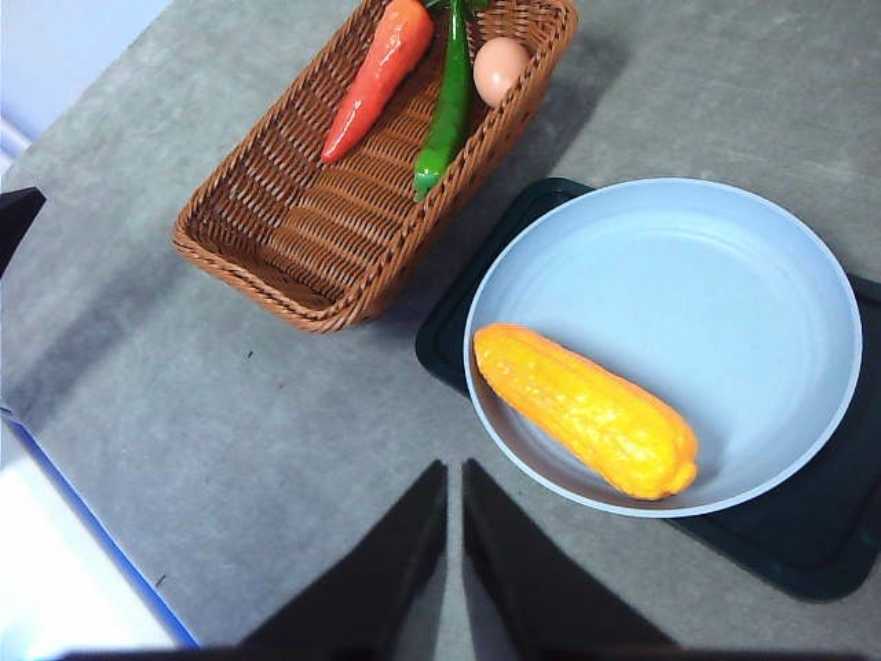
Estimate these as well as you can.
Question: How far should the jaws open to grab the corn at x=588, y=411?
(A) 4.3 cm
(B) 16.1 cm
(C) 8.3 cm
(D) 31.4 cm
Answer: A

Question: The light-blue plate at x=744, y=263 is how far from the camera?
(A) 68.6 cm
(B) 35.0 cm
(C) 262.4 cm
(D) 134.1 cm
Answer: B

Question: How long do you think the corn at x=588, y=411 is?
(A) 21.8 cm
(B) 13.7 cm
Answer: B

